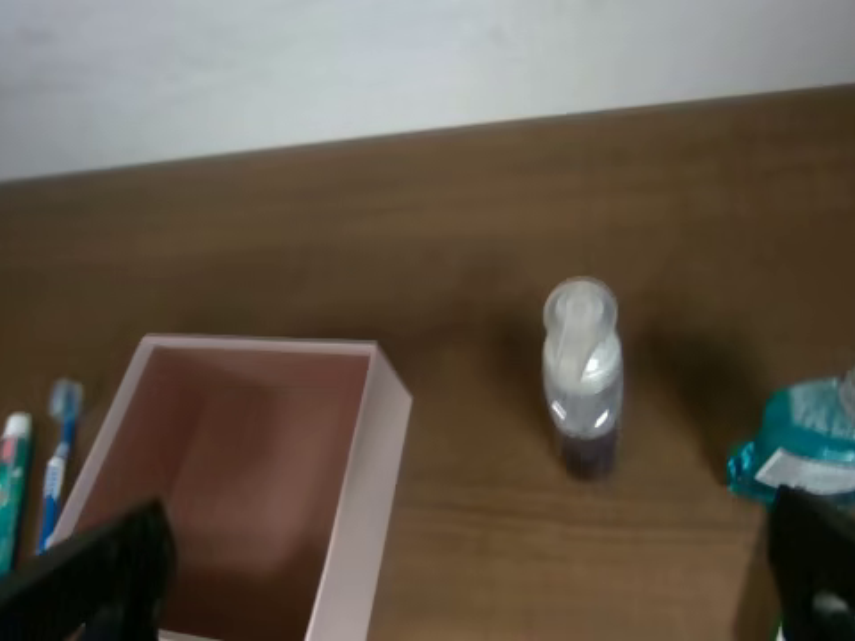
- need to line the fingers up with the blue mouthwash bottle at (854, 426), which way, left or right? Tell me briefly.
- right
- How far should I advance the hand so its fingertips are level with the blue mouthwash bottle at (854, 426) (cm)? Tell me briefly.
- 14.4 centimeters along the approach axis.
